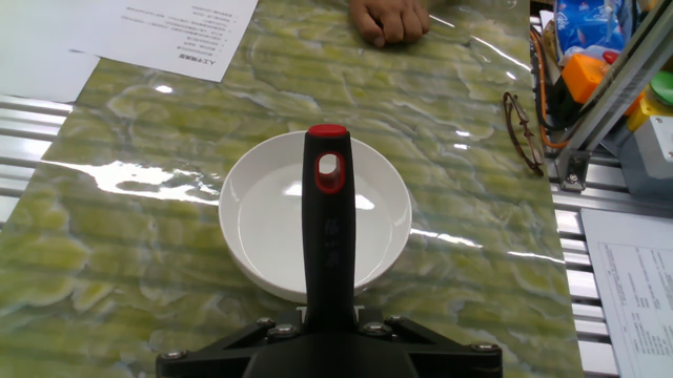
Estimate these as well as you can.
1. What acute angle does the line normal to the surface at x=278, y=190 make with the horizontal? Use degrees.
58
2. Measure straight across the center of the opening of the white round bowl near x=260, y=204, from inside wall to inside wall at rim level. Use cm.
17
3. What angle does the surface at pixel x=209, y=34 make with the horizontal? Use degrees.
1
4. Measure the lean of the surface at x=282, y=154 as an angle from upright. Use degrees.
15
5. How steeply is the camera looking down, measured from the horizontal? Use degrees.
56
